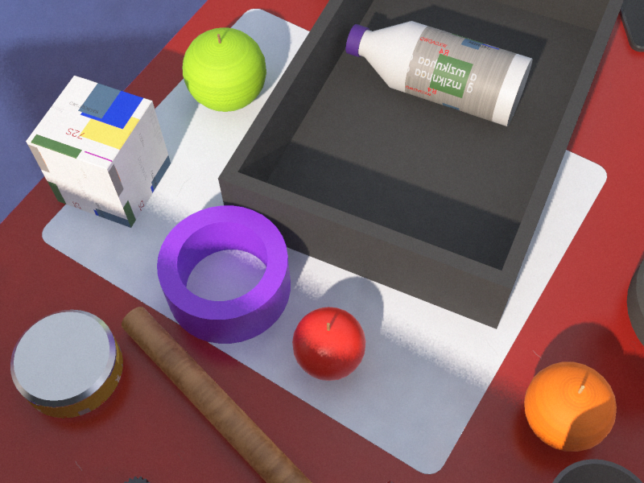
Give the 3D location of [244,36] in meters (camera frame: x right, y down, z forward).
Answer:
(-0.074, -0.196, 0.807)

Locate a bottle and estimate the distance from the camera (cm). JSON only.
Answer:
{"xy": [444, 68], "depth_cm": 79.0}

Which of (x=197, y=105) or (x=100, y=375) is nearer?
(x=100, y=375)

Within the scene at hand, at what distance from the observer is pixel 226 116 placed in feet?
2.773

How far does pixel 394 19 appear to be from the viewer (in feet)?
2.964

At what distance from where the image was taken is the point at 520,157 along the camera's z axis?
80.9 centimetres

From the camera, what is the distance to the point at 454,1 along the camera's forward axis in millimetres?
915

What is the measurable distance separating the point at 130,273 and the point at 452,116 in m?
0.346

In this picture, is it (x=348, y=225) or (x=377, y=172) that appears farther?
(x=377, y=172)

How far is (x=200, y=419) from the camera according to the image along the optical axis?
2.256 ft

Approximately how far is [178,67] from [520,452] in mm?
511

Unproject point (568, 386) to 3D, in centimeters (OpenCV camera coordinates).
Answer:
(18.4, 10.8, 63.0)

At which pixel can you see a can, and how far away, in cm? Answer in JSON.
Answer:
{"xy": [67, 364], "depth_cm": 67.7}

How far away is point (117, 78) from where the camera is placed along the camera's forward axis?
1309mm

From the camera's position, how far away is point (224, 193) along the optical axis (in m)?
0.733

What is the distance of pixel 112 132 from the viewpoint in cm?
71.8

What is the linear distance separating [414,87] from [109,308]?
1.157 ft

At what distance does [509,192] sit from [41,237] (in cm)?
43.6

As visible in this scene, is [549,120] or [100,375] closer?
[100,375]
